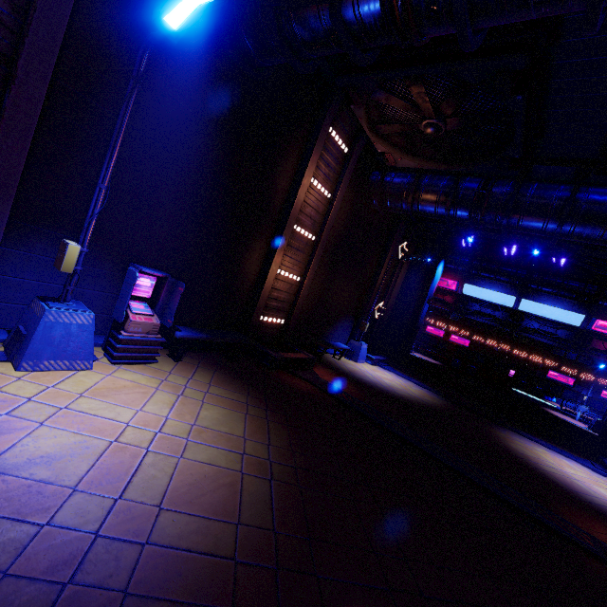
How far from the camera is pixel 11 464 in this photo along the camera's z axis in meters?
3.18

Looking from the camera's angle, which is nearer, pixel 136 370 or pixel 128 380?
pixel 128 380

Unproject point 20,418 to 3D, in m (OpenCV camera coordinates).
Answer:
(-3.57, 1.45, 3.82)

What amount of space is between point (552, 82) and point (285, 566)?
1075cm

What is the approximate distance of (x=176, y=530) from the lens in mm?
3129

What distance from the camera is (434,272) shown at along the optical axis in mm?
26609

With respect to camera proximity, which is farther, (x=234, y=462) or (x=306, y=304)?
(x=306, y=304)

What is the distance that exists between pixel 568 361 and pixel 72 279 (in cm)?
4840

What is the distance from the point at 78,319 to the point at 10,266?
1635 millimetres

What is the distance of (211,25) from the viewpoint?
665 cm

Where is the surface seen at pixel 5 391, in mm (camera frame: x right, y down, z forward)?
(-4131, 1215, 4203)

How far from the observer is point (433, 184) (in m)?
11.9

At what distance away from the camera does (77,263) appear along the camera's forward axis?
5.29 m

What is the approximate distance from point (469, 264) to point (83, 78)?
32759 mm

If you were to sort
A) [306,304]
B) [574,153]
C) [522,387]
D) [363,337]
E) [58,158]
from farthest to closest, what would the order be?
[522,387]
[363,337]
[306,304]
[574,153]
[58,158]

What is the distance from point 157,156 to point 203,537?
7019 mm

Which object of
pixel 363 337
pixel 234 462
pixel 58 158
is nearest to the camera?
pixel 234 462

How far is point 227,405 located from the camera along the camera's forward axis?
6129mm

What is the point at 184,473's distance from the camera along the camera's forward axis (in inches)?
155

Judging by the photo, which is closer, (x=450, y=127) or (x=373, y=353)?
(x=450, y=127)

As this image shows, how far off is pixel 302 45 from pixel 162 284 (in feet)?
18.9

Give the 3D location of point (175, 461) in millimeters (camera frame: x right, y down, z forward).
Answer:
(-1717, 2126, 4086)

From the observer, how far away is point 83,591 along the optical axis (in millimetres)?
2361
